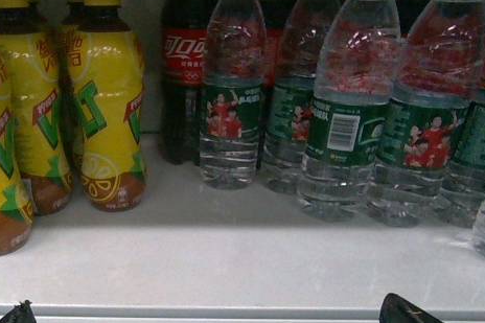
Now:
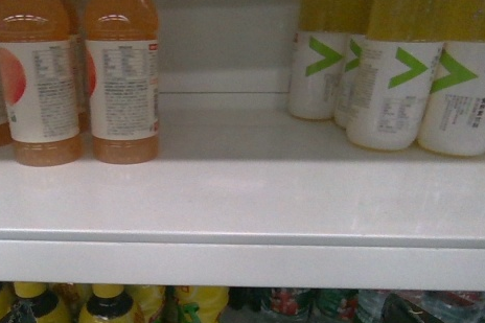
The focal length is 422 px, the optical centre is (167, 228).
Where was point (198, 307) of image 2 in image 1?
[96, 90]
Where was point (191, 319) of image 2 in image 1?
[91, 114]
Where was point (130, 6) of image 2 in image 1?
out of view
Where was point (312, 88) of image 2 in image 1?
out of view
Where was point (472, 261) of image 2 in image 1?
out of view
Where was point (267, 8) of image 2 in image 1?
out of view
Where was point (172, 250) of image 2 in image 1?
out of view
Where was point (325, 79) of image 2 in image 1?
out of view
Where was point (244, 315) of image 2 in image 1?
[183, 167]
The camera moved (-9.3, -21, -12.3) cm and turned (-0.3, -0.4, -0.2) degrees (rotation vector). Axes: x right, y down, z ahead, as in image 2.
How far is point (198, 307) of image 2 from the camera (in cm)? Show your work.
Match in image 1: (96, 90)
Lens distortion: small
Without the rotation = (96, 90) rotated by (0.3, 0.4, 0.2) degrees = (99, 87)
Shift in y = 87 - 307 = -220 px
Pixels from centre = 87 - 228 = -141 px
Depth = (focal length · move down - pixels from centre · move ahead) / shift = (422 · (-21) - (-141) · (-12.3)) / (-220) = (-8862 - 1734.3) / (-220) = -10596.3 / (-220) = 48.2 cm
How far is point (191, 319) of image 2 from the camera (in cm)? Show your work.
Match in image 1: (91, 114)
Lens distortion: small
Without the rotation = (91, 114) rotated by (0.3, 0.4, 0.2) degrees = (94, 112)
Shift in y = 112 - 319 = -207 px
Pixels from centre = 112 - 228 = -116 px
Depth = (focal length · move down - pixels from centre · move ahead) / shift = (422 · (-21) - (-116) · (-12.3)) / (-207) = (-8862 - 1426.8) / (-207) = -10288.8 / (-207) = 49.7 cm
